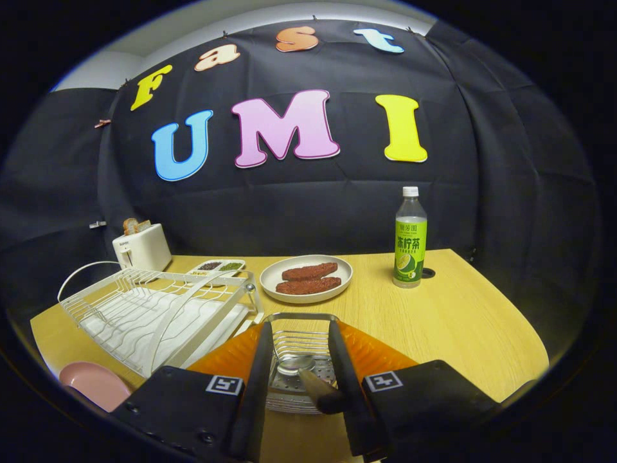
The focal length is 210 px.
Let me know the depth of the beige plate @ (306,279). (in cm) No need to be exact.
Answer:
Approximately 44 centimeters
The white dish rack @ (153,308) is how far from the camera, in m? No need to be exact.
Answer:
Approximately 0.32 meters
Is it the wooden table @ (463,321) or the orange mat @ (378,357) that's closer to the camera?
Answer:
The orange mat
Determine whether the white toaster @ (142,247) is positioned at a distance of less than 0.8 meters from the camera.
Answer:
Yes
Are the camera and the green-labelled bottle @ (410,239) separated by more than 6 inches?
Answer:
Yes
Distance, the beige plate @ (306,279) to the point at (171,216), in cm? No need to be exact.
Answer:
Approximately 66 centimeters
